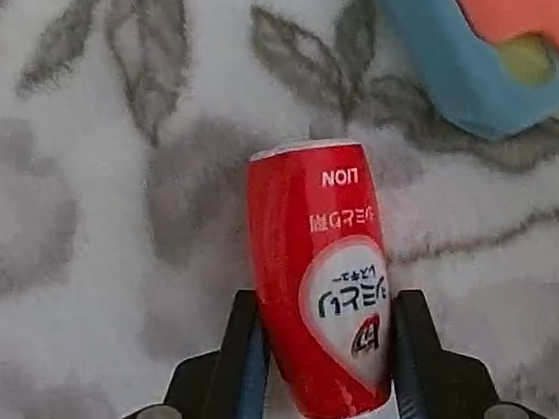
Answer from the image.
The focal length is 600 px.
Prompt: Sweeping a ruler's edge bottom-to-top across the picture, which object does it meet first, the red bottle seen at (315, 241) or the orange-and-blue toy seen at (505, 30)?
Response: the red bottle

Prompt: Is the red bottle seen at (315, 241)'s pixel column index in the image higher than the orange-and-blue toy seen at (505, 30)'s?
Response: no

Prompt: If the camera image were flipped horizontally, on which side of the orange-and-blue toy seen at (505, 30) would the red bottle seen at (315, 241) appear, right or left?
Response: right

